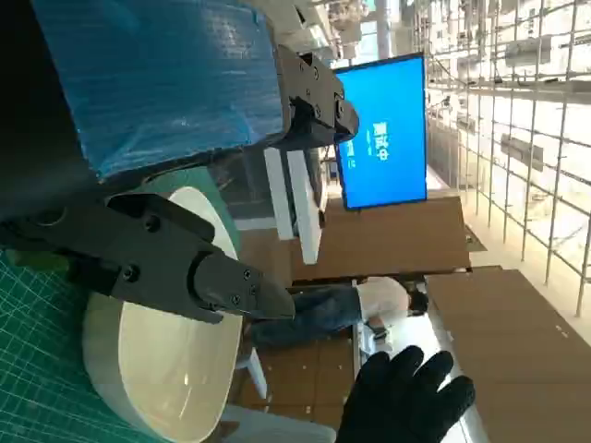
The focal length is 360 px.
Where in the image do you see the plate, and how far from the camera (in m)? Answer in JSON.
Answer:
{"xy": [174, 370], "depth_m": 0.399}

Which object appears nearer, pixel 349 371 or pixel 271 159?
pixel 271 159

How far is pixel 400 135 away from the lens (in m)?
1.322

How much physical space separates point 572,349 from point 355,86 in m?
2.236

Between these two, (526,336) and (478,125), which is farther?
(478,125)

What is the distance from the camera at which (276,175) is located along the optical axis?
4.727ft

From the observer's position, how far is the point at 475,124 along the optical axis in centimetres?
439.2

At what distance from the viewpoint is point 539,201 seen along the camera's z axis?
3596 mm

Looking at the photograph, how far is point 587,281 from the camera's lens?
2980mm

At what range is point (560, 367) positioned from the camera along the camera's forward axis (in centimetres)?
214.4

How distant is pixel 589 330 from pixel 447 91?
10.446 feet

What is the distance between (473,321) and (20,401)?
9.329 feet

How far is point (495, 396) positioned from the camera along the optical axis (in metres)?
2.022

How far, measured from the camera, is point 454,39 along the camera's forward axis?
4397mm

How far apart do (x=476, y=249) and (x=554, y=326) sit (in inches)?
58.88

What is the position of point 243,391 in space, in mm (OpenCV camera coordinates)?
(-338, 1116, 2393)

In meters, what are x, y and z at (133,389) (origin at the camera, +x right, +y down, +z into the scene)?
(-0.146, 0.151, 0.326)
